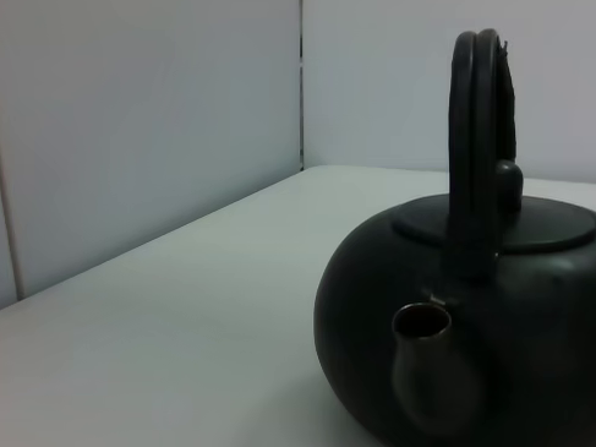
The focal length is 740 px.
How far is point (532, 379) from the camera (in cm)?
23.8
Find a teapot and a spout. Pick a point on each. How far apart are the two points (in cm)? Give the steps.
Teapot: pixel (468, 309), depth ≈ 24.1 cm
Spout: pixel (438, 383), depth ≈ 22.0 cm
Gap in the image plane ≈ 2.6 cm
Depth gap = 24.1 − 22.0 = 2.1 cm
Distance = √(gap in the image plane² + depth gap²) = √(2.6² + 2.1²) = 3.3 cm
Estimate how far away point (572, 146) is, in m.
0.65
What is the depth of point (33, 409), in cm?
34.3
